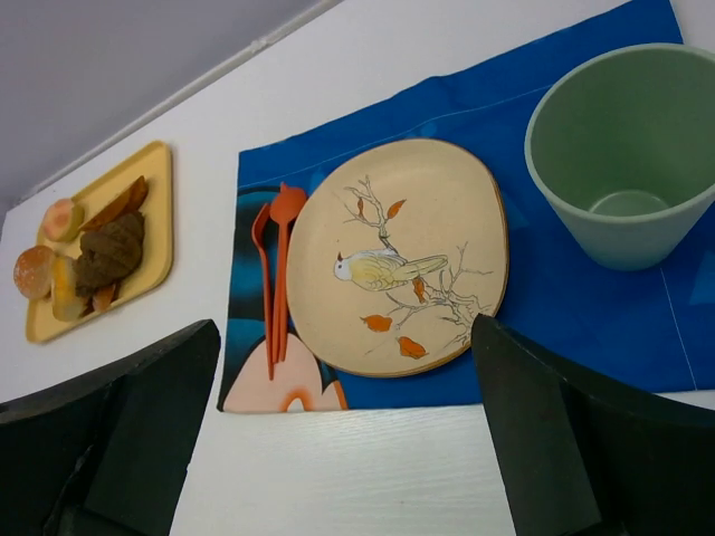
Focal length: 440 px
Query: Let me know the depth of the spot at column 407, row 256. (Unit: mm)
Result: 368 millimetres
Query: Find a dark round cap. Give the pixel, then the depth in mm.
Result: I can't tell, because I don't see any dark round cap.
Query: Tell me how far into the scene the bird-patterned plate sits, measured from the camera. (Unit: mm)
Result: 373 millimetres
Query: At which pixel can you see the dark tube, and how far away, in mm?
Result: I don't see any dark tube in this image.
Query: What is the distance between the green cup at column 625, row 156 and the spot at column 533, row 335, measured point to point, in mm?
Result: 128 millimetres
